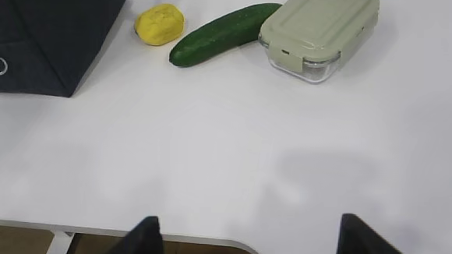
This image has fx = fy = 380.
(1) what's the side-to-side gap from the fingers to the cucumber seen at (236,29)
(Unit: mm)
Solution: 6 mm left
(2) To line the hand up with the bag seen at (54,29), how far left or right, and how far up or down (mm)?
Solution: 217 mm left / 27 mm up
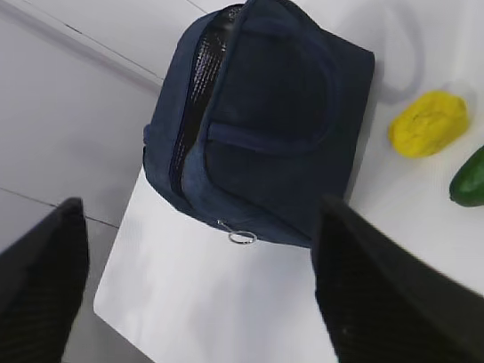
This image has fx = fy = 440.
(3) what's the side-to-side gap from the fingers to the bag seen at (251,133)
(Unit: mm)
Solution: 50 mm right
